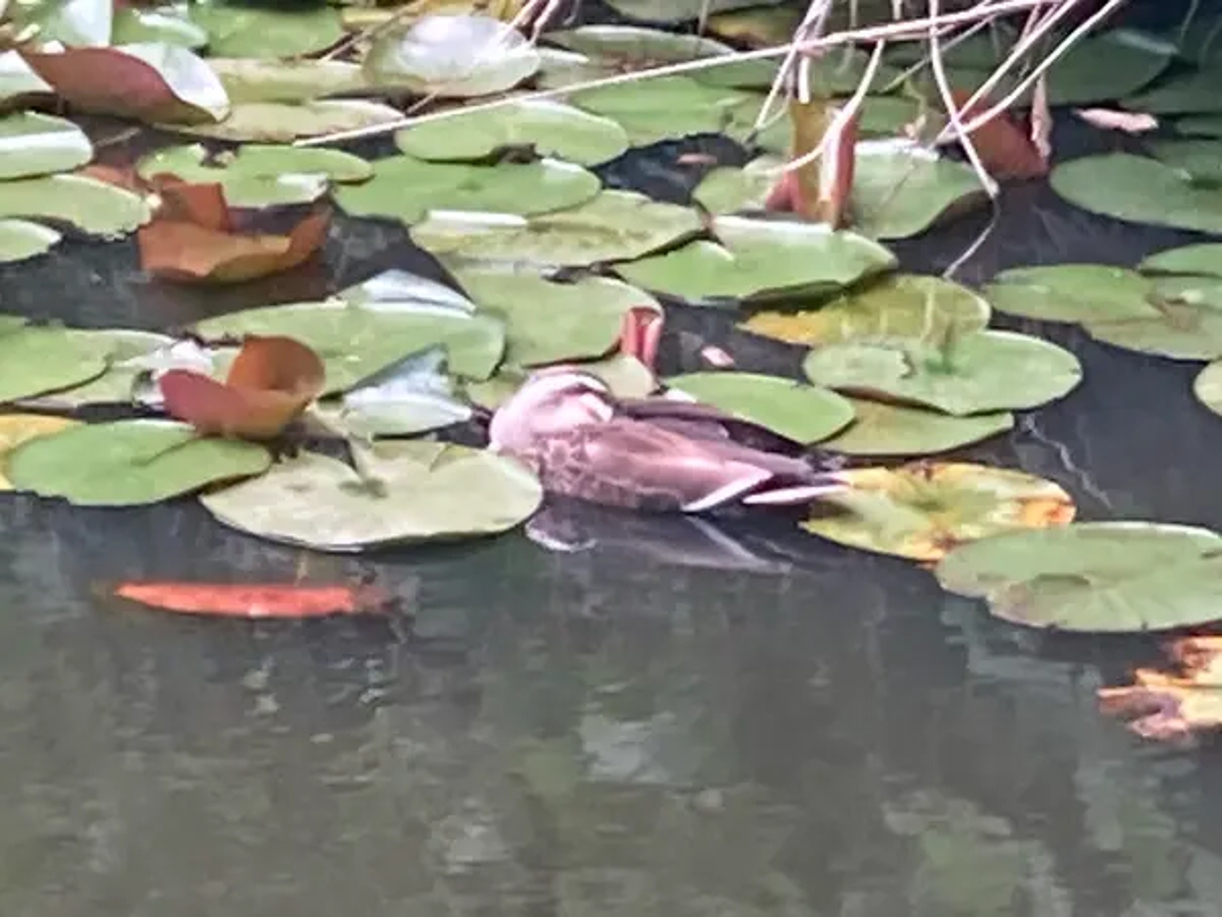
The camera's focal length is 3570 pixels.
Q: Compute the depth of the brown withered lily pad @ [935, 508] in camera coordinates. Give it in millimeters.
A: I'd estimate 3578 mm.
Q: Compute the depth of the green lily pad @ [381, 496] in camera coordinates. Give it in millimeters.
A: I'd estimate 3570 mm.
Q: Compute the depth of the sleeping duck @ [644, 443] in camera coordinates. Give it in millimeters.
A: I'd estimate 3619 mm.
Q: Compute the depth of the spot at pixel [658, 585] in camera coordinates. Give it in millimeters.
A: I'd estimate 3484 mm.
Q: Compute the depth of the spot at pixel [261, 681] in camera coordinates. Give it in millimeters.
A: I'd estimate 3295 mm.
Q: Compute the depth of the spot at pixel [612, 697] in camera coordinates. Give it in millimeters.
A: I'd estimate 3301 mm.
